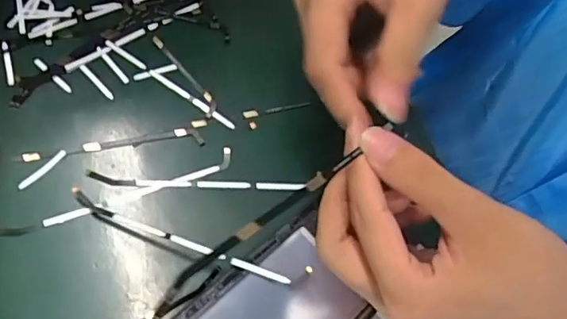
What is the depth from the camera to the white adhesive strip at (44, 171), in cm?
29.2
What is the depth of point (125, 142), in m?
0.30
